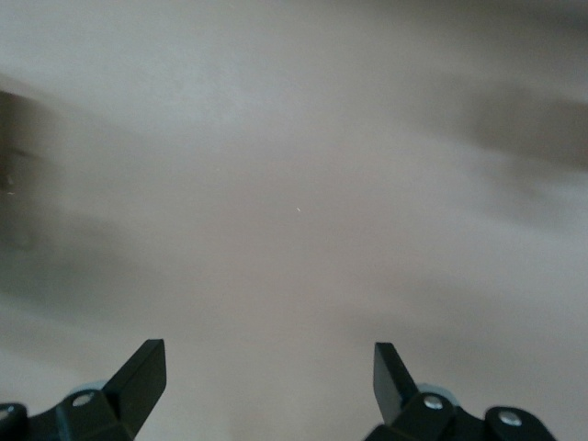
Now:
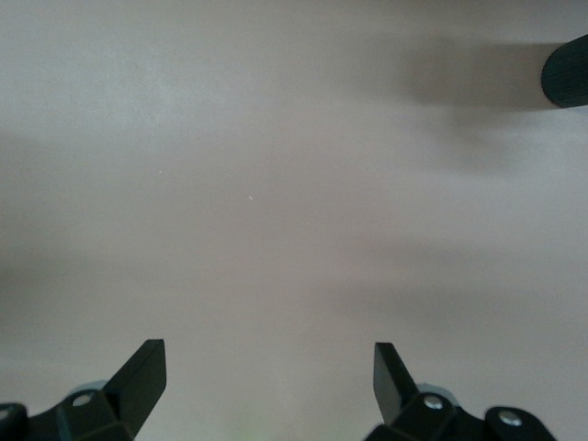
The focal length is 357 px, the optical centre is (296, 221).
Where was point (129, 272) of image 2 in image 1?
[170, 258]
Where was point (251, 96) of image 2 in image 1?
[318, 112]
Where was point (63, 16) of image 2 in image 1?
[160, 14]
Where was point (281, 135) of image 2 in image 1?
[340, 154]
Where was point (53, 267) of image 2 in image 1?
[102, 241]
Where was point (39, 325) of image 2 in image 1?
[78, 293]
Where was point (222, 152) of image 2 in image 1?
[280, 161]
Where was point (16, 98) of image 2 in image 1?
[102, 80]
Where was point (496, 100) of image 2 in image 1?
[561, 156]
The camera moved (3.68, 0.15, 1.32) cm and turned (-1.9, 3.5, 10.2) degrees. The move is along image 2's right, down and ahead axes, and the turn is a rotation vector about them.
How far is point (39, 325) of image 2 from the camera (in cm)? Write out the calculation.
In image 1: (78, 293)
Lens distortion: small
Without the rotation = (78, 293) rotated by (1.9, -3.5, -10.2) degrees = (65, 324)
Parallax in x = 65 - 39 = 26 px
Pixels from centre = 65 - 296 = -231 px
Depth = (focal length * move right - pixels from centre * move ahead) / parallax = (357 * 3.68 - (-231) * 1.32) / 26 = (1313.76 - (-304.92)) / 26 = 1618.68 / 26 = 62.3 cm
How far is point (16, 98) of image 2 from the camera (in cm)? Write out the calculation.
In image 1: (102, 80)
Lens distortion: small
Without the rotation = (102, 80) rotated by (1.9, -3.5, -10.2) degrees = (46, 101)
Parallax in x = 46 - 16 = 30 px
Pixels from centre = 46 - 296 = -250 px
Depth = (focal length * move right - pixels from centre * move ahead) / parallax = (357 * 3.68 - (-250) * 1.32) / 30 = (1313.76 - (-330)) / 30 = 1643.76 / 30 = 54.8 cm
